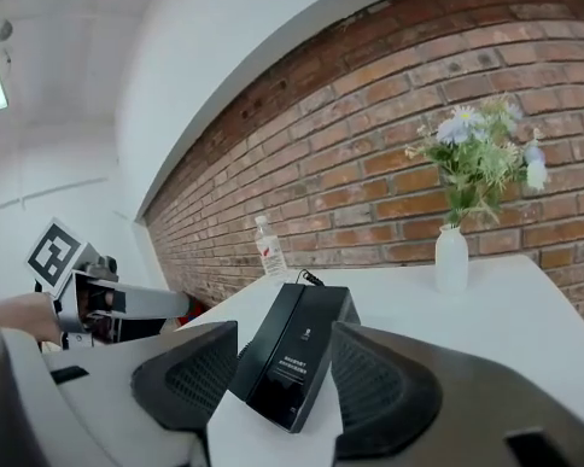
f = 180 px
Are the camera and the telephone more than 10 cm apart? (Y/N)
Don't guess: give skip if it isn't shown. Y
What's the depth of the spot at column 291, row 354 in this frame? 20.6 cm, roughly.
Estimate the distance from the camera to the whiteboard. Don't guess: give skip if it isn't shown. skip
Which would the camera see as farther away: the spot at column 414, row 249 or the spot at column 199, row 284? The spot at column 199, row 284 is more distant.
